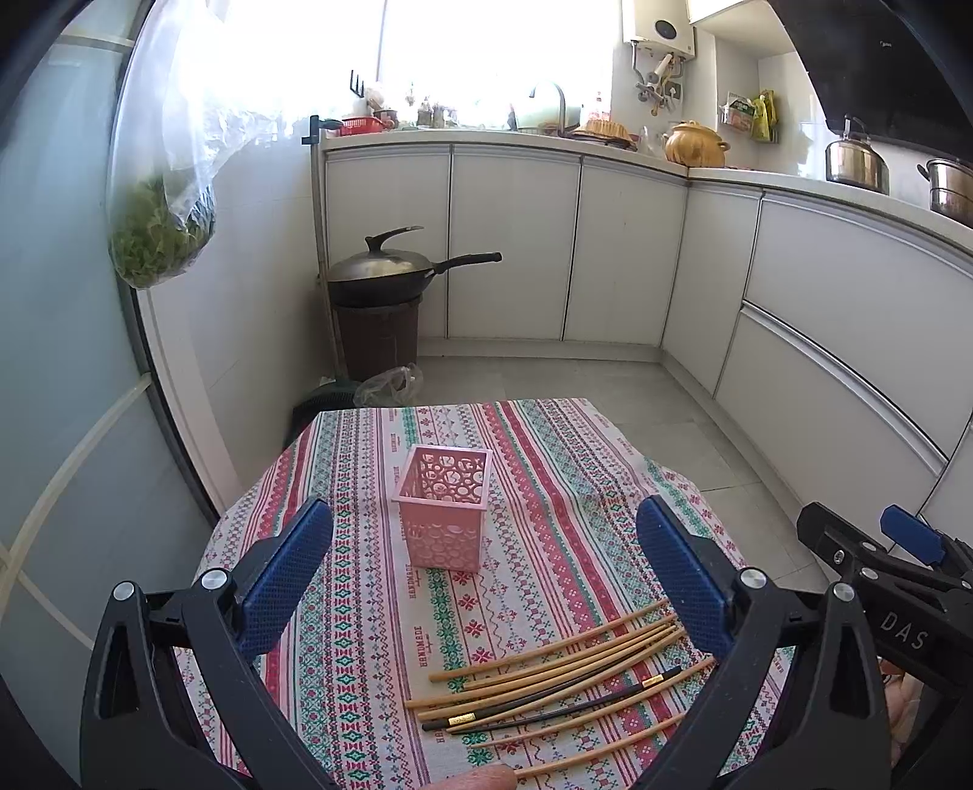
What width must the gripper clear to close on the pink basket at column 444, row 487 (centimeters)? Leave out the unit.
7.3

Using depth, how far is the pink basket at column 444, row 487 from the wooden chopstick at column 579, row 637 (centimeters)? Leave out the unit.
19.9

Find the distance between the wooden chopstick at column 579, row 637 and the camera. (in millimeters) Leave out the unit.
274

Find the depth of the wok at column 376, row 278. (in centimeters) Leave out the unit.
83.9

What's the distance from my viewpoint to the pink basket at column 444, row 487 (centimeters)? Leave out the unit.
37.2

